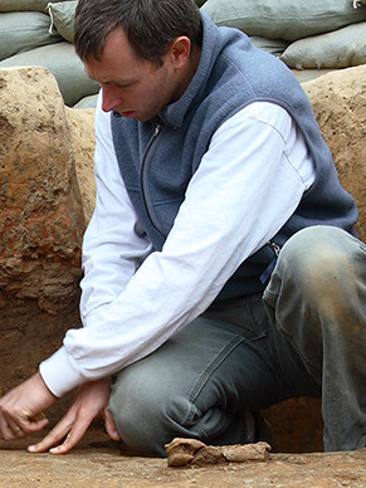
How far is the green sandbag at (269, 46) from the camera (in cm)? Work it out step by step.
Opposite edges: (248, 37), (289, 44)
True size ≈ 14.9 cm
Size in pixels = √((289 - 248)² + (44 - 37)²) = 42 px
Focal length ≈ 1140 px
Depth = focal length · true size / size in pixels = 1140 · 14.9 / 42 = 404.4 cm
